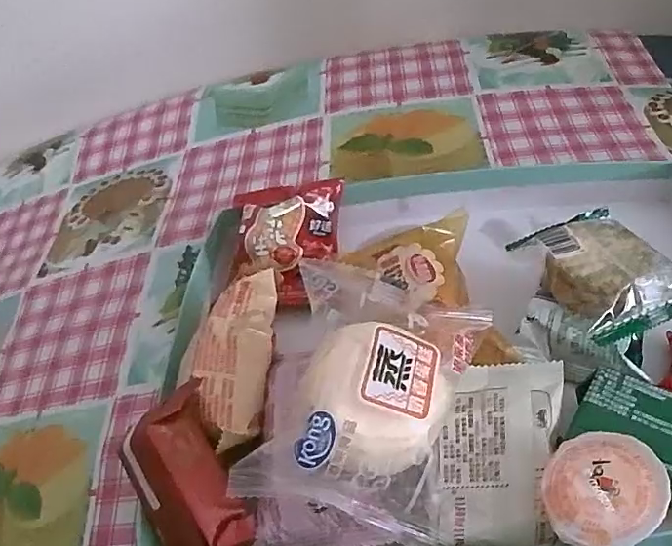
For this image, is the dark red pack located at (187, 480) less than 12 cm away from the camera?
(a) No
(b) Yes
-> a
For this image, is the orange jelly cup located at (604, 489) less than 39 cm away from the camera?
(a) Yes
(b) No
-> a
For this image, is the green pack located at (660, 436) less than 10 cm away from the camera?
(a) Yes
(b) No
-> b
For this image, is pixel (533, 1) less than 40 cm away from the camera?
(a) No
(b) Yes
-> a
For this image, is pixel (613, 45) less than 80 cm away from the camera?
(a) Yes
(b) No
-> a
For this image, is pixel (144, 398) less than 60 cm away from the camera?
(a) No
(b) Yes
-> b
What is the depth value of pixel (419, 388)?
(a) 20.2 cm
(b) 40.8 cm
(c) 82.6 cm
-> a
